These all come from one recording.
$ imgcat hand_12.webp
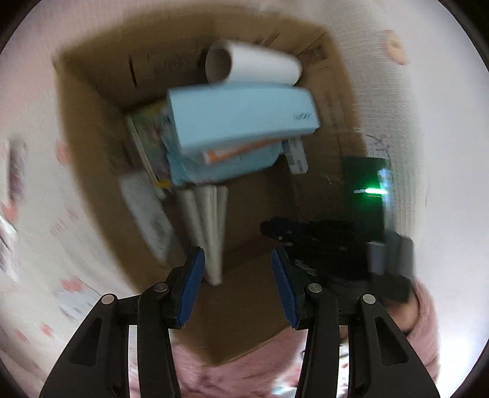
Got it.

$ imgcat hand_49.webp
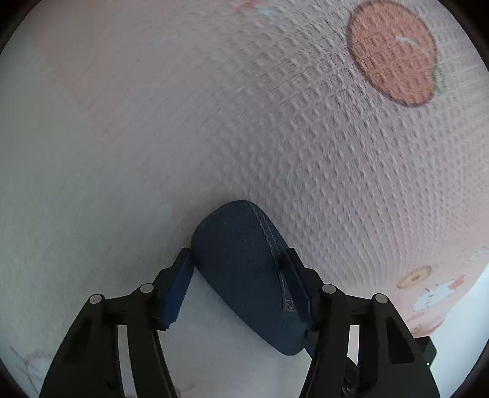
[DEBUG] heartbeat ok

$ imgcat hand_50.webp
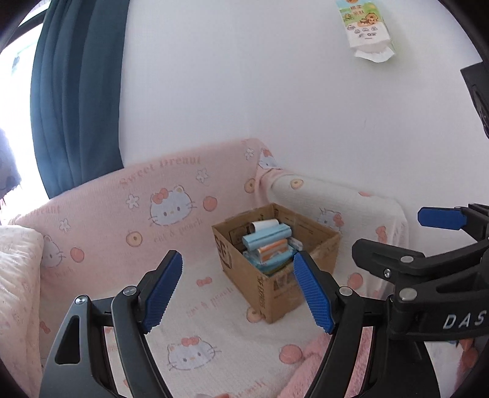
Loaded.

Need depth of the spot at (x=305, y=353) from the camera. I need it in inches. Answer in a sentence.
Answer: The camera sees the spot at (x=305, y=353) at a depth of 13.0 in.
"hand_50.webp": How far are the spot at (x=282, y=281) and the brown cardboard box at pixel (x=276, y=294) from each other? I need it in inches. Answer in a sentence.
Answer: The actual distance between the spot at (x=282, y=281) and the brown cardboard box at pixel (x=276, y=294) is close to 1.5 in.
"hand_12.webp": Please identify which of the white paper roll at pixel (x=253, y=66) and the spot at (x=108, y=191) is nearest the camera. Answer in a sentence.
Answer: The white paper roll at pixel (x=253, y=66) and the spot at (x=108, y=191) differ in depth, and the closer of them is the spot at (x=108, y=191).
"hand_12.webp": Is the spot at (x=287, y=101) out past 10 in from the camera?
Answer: no
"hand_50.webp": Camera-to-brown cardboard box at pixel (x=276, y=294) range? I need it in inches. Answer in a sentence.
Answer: The brown cardboard box at pixel (x=276, y=294) appears at a camera distance of 15.1 in.
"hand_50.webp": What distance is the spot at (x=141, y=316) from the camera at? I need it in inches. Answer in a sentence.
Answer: The estimated depth of the spot at (x=141, y=316) from the camera is 2.4 in.
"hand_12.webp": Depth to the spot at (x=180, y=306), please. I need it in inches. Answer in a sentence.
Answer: Looking through the camera, the spot at (x=180, y=306) is about 2.7 in away.
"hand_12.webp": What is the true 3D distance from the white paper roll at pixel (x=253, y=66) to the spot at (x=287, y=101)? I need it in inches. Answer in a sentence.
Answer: The distance from the white paper roll at pixel (x=253, y=66) to the spot at (x=287, y=101) is 2.1 in.
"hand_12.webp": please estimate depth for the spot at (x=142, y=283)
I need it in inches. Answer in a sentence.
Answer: In camera coordinates, the spot at (x=142, y=283) has a depth of 4.3 in.
